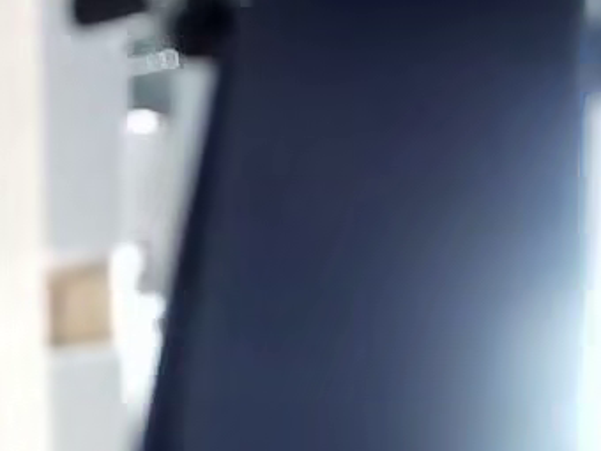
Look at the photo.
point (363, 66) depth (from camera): 6.9 cm
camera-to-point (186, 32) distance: 11.7 cm
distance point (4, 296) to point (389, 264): 19.4 cm
